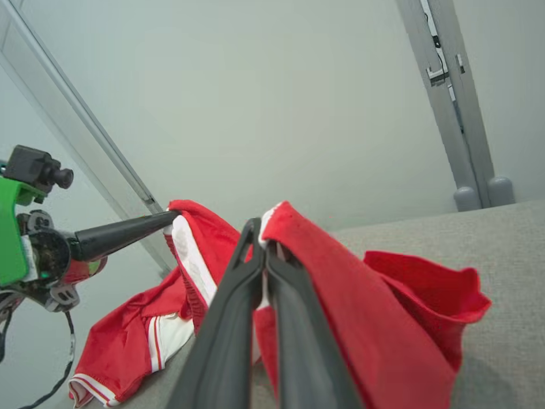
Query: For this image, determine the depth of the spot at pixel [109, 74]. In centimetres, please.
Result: 73 centimetres
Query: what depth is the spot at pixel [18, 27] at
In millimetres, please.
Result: 652 millimetres
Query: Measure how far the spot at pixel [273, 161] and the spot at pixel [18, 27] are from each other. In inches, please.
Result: 29 inches
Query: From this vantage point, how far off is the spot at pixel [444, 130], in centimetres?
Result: 50 centimetres
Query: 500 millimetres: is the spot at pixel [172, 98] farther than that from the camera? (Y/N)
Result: Y
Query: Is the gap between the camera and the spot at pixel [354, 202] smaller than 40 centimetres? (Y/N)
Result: N
